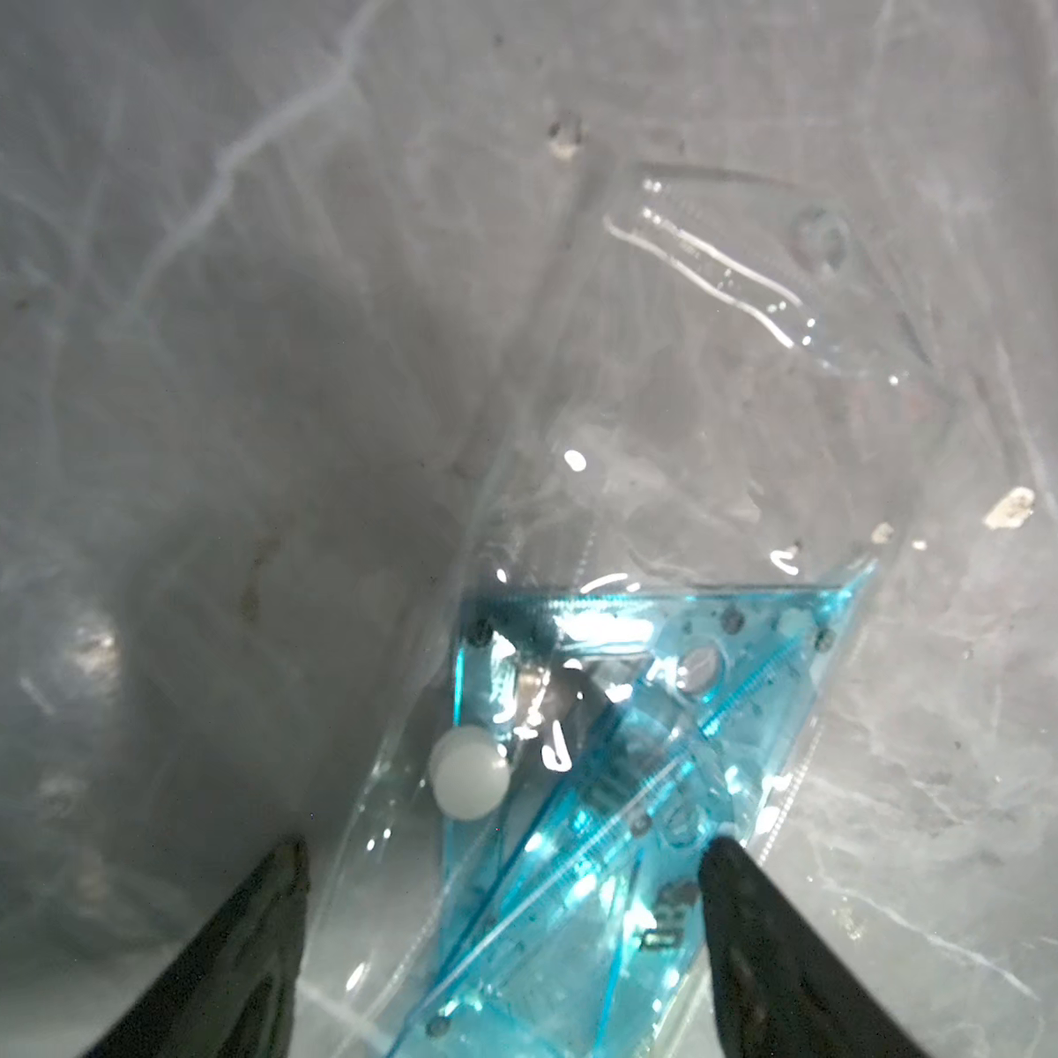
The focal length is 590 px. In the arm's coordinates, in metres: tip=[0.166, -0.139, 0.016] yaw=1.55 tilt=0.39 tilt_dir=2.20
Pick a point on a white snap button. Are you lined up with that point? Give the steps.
White snap button: at (470, 772)
Spot straight below the gripper: (501, 829)
Offset right in the image: about -0.006 m
Offset up in the image: about 0.014 m
Image right, in the arm's axes = (cos(yaw), sin(yaw)) = (cos(1.55), sin(1.55)) = (0.021, 1.000)
Image up, in the arm's axes = (-sin(yaw), cos(yaw)) = (-1.000, 0.021)
Move = offset right * image right + offset up * image up = -0.006 * (0.021, 1.000) + 0.014 * (-1.000, 0.021) = (-0.014, -0.006) m
New position = tip + move = (0.166, -0.139) + (-0.014, -0.006) = (0.152, -0.145) m
Length of the move = sqrt((-0.014)^2 + (-0.006)^2) = 0.015 m
Lined up (within 0.02 m)? 0.015 < 0.02, so yes
